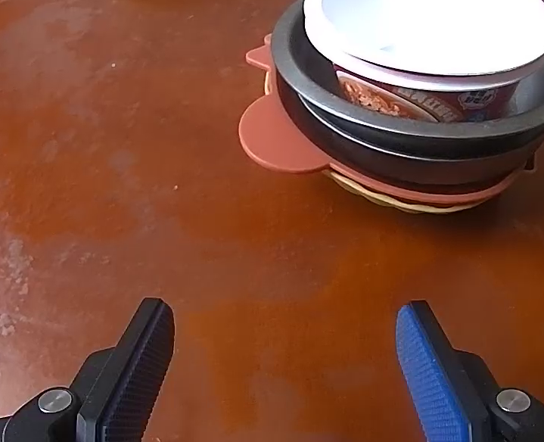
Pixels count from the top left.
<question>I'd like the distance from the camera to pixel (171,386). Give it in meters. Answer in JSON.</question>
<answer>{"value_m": 0.153}</answer>
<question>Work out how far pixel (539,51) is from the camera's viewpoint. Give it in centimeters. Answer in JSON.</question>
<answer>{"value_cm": 14.3}</answer>
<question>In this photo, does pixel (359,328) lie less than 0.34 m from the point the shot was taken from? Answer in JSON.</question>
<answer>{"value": true}</answer>
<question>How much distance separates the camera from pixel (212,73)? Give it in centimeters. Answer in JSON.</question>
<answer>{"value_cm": 26.5}</answer>
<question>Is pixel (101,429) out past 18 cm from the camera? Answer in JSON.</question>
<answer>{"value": false}</answer>
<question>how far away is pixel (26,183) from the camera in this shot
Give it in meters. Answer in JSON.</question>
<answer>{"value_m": 0.203}</answer>
